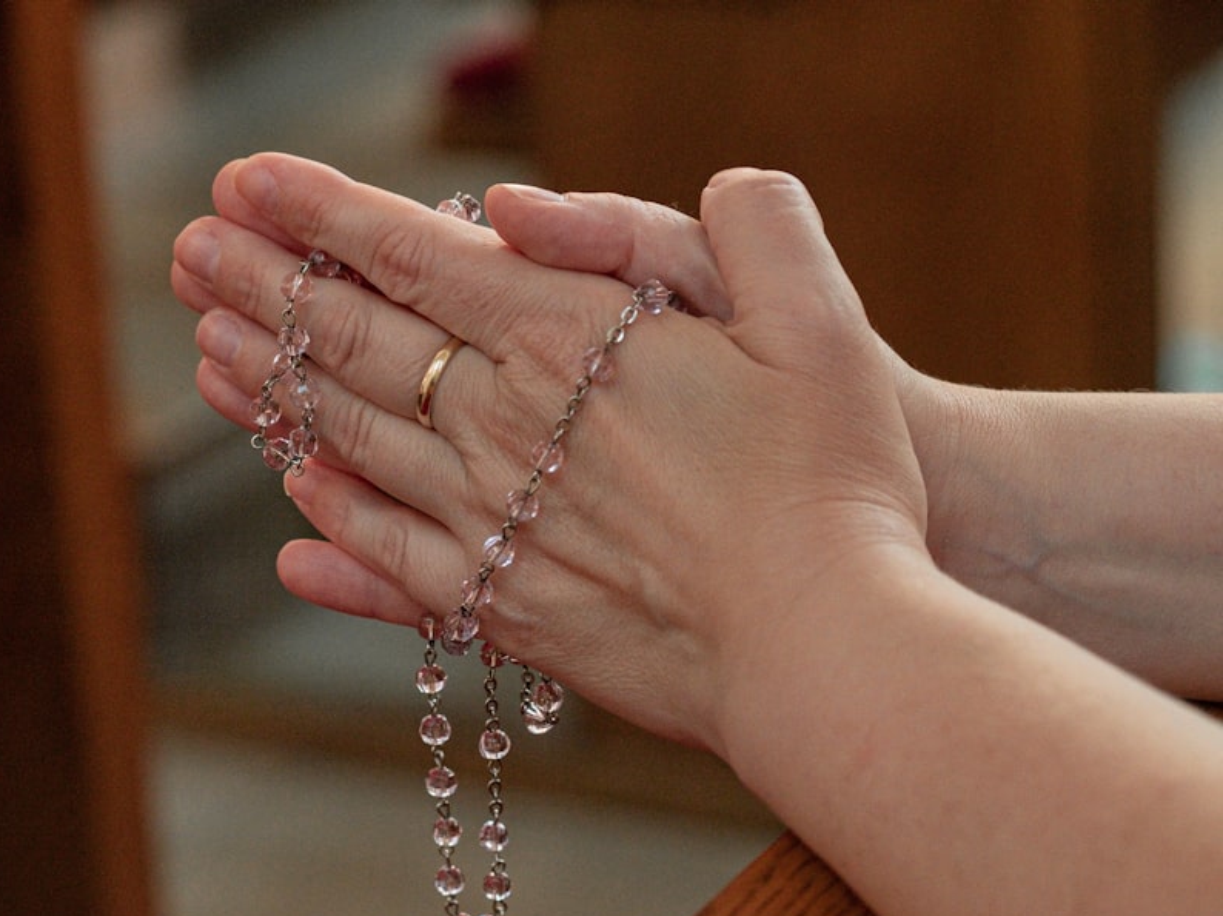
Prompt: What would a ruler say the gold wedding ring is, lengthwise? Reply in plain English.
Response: That's around 0.7 inches.

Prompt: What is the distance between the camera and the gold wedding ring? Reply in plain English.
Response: 24.1 inches, roughly.

